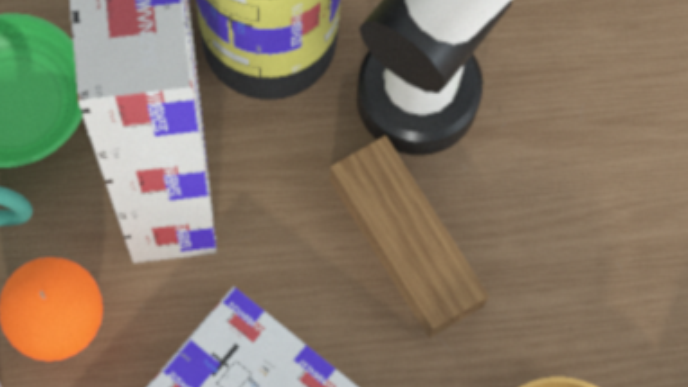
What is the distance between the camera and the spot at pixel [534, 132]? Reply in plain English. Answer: 100.7 cm, roughly.
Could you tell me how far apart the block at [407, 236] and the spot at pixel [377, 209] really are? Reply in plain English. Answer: Best guess: 2.5 cm.
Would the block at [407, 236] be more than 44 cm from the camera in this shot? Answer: yes
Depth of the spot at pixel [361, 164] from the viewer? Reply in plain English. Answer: Depth: 96.8 cm.
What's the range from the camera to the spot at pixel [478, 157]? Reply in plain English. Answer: Around 100.1 cm.
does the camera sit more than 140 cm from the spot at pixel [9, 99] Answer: no
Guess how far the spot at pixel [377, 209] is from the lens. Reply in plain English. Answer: About 95.9 cm.
